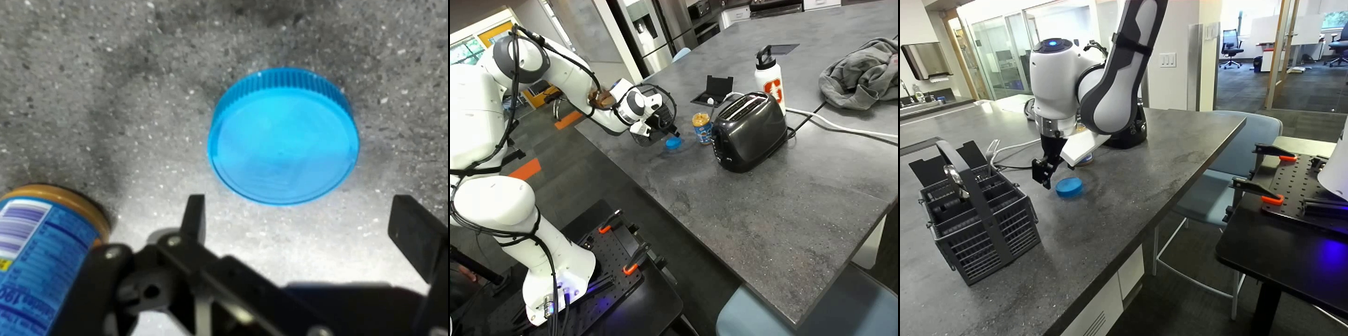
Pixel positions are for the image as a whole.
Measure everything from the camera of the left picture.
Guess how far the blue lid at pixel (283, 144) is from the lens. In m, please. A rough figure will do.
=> Its depth is about 0.15m.
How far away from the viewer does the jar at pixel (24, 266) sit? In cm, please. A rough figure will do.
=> Roughly 18cm.
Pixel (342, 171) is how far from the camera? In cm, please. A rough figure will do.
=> 15cm from the camera.
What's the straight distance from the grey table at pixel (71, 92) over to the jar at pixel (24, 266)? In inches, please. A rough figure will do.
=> The distance is about 4in.
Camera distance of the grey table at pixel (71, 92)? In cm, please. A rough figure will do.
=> It's roughly 17cm from the lens.
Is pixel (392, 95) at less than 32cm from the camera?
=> yes
